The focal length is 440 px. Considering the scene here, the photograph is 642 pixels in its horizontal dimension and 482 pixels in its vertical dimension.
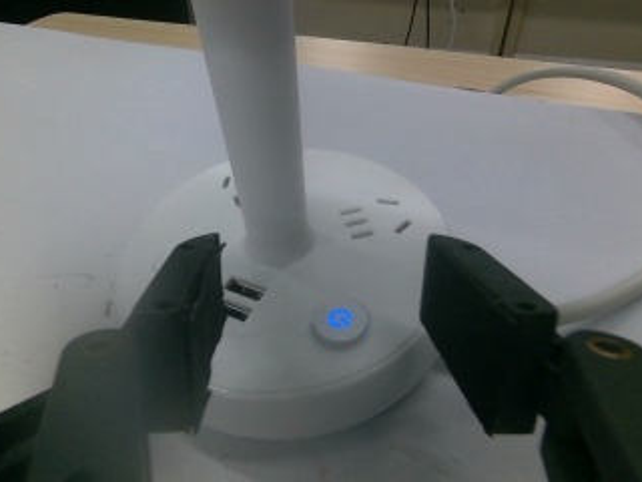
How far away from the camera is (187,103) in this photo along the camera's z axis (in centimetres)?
28.6

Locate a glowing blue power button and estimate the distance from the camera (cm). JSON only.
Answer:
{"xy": [340, 322], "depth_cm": 12.1}

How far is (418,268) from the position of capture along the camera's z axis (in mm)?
137

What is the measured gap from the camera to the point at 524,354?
0.072m

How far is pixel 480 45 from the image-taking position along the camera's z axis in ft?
4.137

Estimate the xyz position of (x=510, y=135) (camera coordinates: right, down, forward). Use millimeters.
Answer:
(98, -55, 236)

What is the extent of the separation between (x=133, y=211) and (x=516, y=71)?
28.4 centimetres

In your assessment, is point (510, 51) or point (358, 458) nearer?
point (358, 458)

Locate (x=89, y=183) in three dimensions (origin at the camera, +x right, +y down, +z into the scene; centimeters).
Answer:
(-12.7, -3.1, 22.8)

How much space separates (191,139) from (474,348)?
0.709 ft

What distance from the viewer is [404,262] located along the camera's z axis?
0.455 feet

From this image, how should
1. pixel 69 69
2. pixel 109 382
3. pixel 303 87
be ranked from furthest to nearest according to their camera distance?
pixel 69 69 > pixel 303 87 > pixel 109 382

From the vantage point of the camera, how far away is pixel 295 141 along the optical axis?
116 mm

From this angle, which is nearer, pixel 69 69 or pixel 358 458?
pixel 358 458

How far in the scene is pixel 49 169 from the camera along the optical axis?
240 millimetres

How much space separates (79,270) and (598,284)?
20.7 centimetres

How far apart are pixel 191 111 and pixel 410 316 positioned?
0.216 meters

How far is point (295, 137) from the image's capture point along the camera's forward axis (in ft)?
0.379
